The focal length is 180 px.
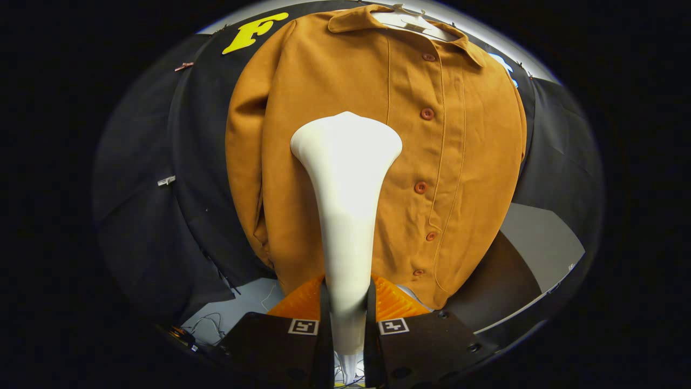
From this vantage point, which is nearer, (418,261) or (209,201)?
(418,261)

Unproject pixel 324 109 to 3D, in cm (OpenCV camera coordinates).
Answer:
(-2.5, -10.5, 15.4)

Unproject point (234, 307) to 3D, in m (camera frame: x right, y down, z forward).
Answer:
(-0.819, 0.853, 0.817)

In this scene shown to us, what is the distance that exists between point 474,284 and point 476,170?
0.23 metres

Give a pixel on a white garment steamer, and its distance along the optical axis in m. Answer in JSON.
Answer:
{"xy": [345, 178], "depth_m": 0.119}

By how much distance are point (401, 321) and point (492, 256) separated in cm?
25.6

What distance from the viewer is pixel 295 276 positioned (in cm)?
22.7

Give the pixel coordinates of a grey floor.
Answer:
[540,243]

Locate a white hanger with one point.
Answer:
[413, 22]

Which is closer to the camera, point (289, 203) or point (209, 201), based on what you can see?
point (289, 203)

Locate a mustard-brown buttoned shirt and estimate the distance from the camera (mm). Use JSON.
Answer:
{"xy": [432, 140], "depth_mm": 169}

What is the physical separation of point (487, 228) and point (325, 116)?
27.8 centimetres

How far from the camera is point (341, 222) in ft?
0.37

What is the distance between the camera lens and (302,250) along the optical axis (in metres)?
0.21

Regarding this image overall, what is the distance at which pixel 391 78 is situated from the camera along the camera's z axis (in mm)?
140

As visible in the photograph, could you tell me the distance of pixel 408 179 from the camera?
189 mm

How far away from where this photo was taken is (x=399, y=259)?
8.85 inches

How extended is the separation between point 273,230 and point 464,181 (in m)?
0.25

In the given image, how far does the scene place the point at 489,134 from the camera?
0.523 feet

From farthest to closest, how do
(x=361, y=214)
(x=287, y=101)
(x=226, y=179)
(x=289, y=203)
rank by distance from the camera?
1. (x=226, y=179)
2. (x=289, y=203)
3. (x=287, y=101)
4. (x=361, y=214)

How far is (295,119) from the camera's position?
15.4 cm
